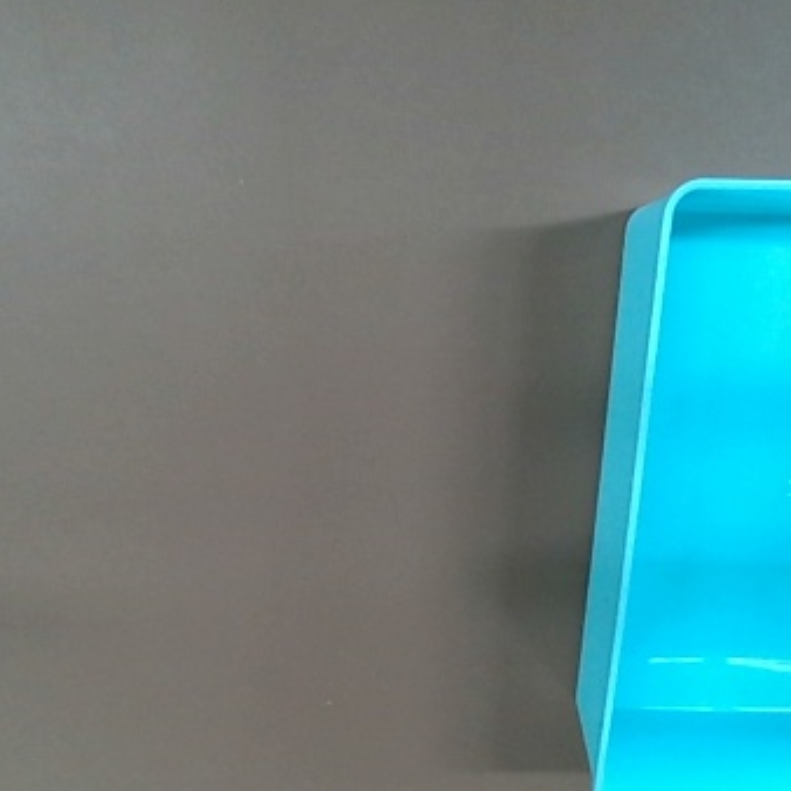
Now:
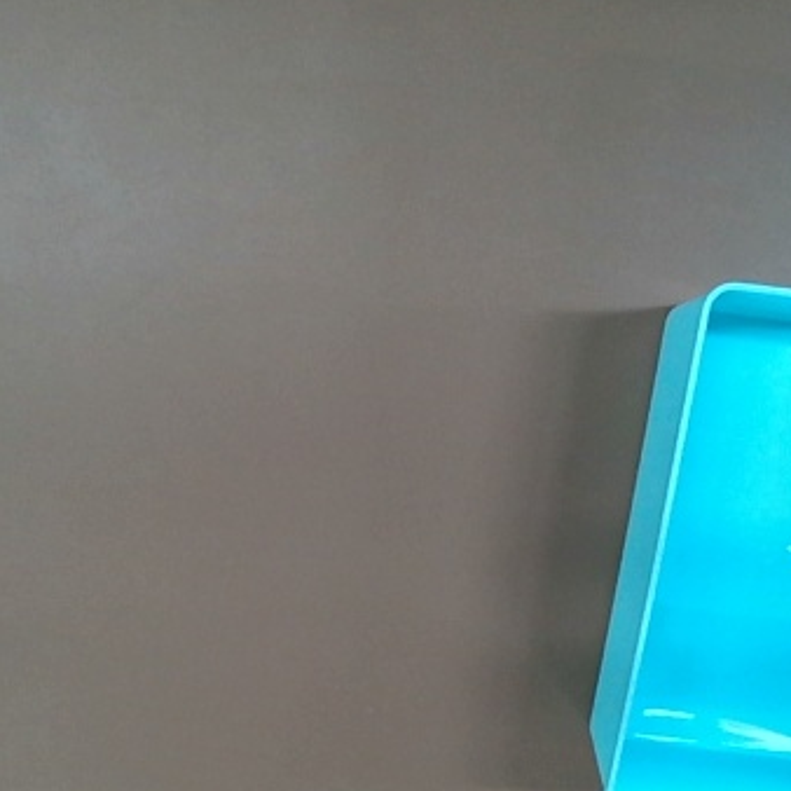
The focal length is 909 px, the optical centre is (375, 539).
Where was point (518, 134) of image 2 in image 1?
[427, 15]
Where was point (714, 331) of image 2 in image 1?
[681, 237]
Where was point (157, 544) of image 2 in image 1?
[69, 542]
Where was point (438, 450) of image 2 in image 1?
[373, 407]
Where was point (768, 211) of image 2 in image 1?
[740, 81]
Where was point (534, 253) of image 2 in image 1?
[462, 162]
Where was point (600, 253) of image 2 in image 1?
[540, 154]
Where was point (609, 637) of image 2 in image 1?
[589, 601]
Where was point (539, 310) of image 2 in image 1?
[474, 230]
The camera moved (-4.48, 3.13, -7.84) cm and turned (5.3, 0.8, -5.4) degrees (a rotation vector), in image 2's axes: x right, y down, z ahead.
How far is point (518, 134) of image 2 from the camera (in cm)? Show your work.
In image 1: (427, 15)
Lens distortion: small
Corrected for the turn = (427, 15) rotated by (-5.3, -0.8, 5.4) degrees = (455, 128)
Parallax in x = 455 − 518 = -63 px
Pixels from centre = 455 − 375 = 80 px
Depth = (focal length × move right − pixels from centre × move ahead) ÷ parallax = (909 × (-4.48) − 80 × (-7.84)) ÷ (-63) = (-4072.32 − (-627.2)) ÷ (-63) = -3445.12 ÷ (-63) = 54.7 cm
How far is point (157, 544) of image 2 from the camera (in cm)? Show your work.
In image 1: (69, 542)
Lens distortion: small
Corrected for the turn = (69, 542) rotated by (-5.3, -0.8, 5.4) degrees = (51, 597)
Parallax in x = 51 − 157 = -106 px
Pixels from centre = 51 − 375 = -324 px
Depth = (focal length × move right − pixels from centre × move ahead) ÷ parallax = (909 × (-4.48) − (-324) × (-7.84)) ÷ (-106) = (-4072.32 − 2540.16) ÷ (-106) = -6612.48 ÷ (-106) = 62.4 cm
